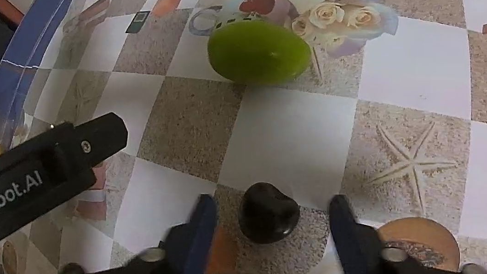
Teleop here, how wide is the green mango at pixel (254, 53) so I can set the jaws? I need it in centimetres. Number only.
3.6

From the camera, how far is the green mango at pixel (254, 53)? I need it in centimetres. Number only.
14.2

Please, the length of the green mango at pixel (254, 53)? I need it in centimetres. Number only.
5.6

